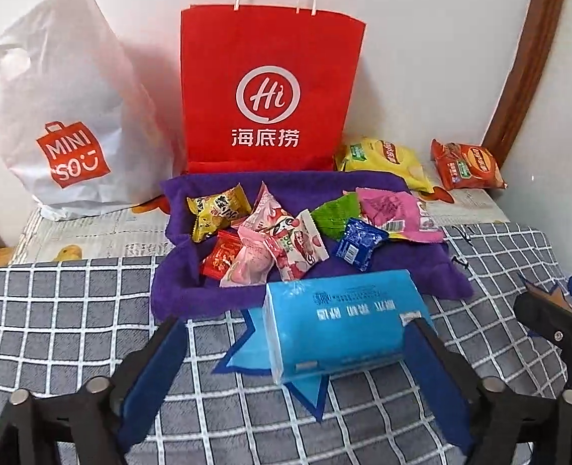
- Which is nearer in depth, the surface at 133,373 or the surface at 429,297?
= surface at 133,373
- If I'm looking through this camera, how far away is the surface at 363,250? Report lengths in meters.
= 0.362
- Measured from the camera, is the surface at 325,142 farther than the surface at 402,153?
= No
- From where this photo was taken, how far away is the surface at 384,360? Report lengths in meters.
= 0.276
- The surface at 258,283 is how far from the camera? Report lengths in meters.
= 0.330
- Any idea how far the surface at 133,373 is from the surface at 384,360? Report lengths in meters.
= 0.261
